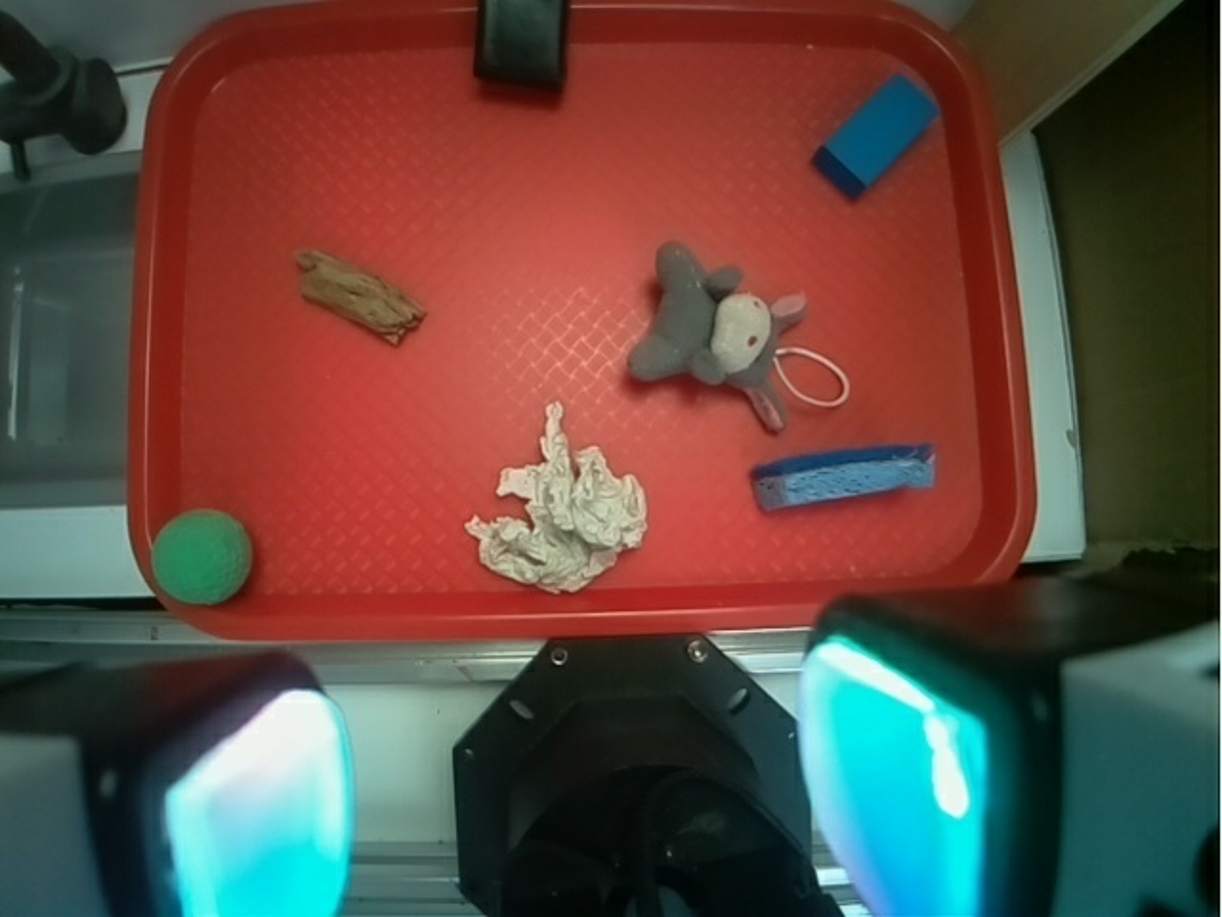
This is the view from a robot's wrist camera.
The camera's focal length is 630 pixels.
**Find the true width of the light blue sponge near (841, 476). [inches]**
About 0.8 in

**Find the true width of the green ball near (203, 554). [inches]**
About 1.6 in

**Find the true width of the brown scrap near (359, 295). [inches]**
About 0.9 in

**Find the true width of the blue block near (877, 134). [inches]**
About 1.2 in

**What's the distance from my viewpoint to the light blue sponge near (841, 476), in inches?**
About 10.5 in

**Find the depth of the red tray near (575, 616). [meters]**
About 0.264 m

